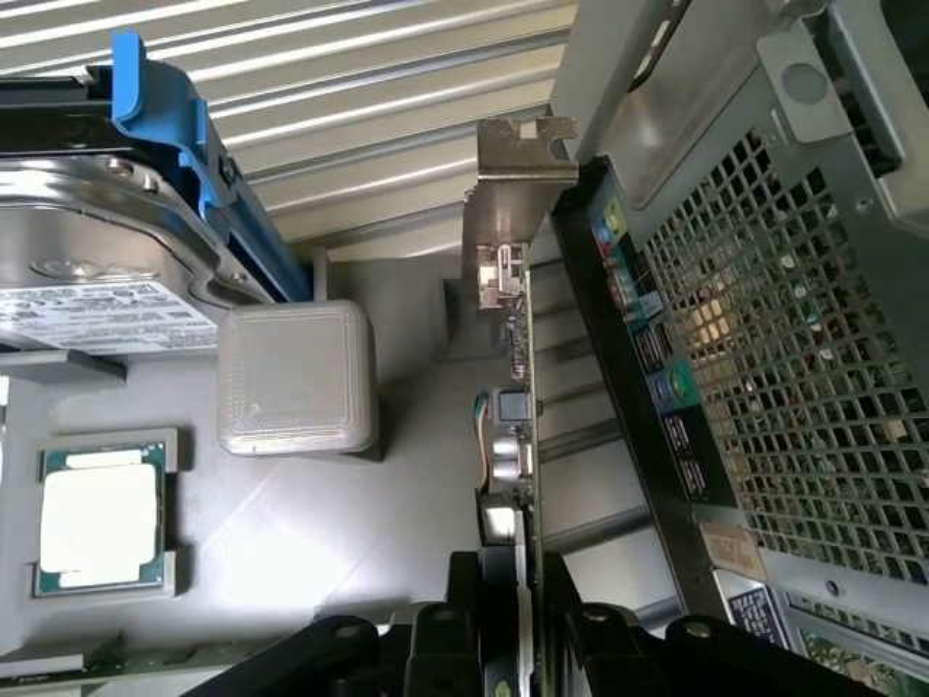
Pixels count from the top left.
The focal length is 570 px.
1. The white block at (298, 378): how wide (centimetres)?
3 centimetres
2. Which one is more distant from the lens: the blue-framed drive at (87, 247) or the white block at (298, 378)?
The blue-framed drive
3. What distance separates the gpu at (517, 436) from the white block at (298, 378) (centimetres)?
6 centimetres
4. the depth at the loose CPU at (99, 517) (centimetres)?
22 centimetres
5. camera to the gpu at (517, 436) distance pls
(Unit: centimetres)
14 centimetres
